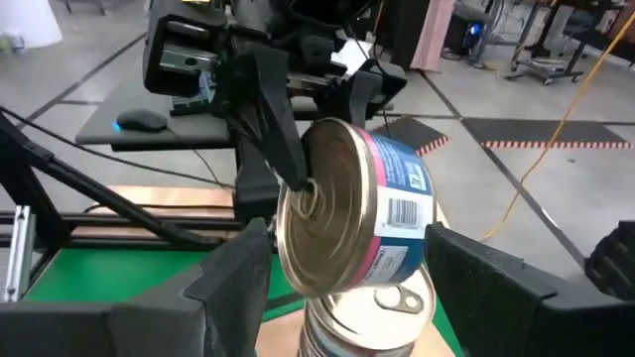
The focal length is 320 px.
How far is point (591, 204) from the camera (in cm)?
208.1
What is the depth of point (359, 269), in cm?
13.7
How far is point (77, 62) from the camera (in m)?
3.238
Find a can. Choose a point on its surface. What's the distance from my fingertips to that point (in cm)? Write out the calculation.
Where the fingertips would meet: pixel (351, 234), depth ≈ 10.9 cm
Can: pixel (351, 223), depth ≈ 13.6 cm
Ahead = object depth − fingertip depth = 13.6 − 10.9 = 2.7 cm
Right of the fingertips ≈ 0.3 cm
Down from the fingertips ≈ 0.0 cm
Total distance = √(ahead² + right² + down²) = √(2.7² + 0.3² + 0.0²) = 2.7 cm
